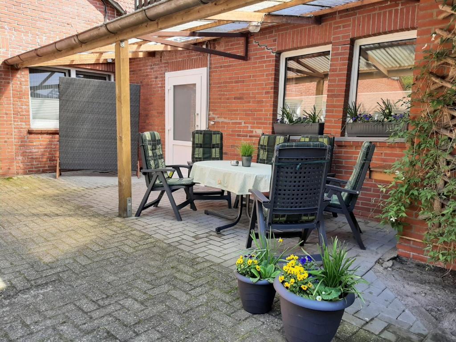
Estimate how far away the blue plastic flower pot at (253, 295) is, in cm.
217.8
